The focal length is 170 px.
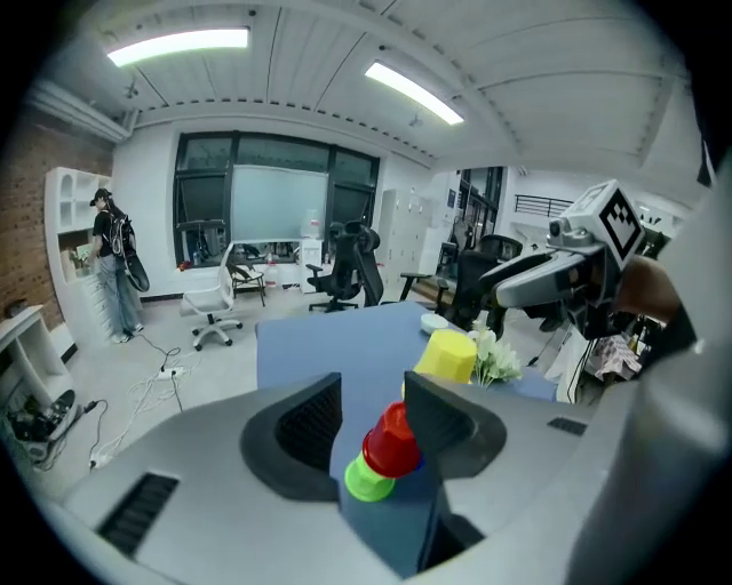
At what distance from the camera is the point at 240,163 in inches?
78.10

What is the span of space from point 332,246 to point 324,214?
617mm

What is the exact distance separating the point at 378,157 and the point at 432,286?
2.90m

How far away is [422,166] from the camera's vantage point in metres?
3.25

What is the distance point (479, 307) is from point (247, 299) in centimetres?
276.5

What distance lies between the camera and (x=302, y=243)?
2.41m

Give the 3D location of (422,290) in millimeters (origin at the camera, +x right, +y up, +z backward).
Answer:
(1013, 2, -3265)

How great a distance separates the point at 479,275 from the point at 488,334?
75.0cm

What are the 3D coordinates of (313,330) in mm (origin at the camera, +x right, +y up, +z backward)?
(-184, -131, -542)

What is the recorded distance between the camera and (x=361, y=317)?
0.67 metres

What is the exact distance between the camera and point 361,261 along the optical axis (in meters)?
1.08

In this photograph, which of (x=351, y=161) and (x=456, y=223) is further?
(x=456, y=223)

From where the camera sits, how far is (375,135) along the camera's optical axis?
8.126 ft

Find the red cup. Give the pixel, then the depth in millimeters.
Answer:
(391, 439), 140 millimeters

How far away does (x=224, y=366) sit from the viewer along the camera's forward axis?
1098 millimetres

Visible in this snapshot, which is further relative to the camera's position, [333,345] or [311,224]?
[311,224]

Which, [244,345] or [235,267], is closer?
[244,345]

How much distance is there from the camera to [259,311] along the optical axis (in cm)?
197.0
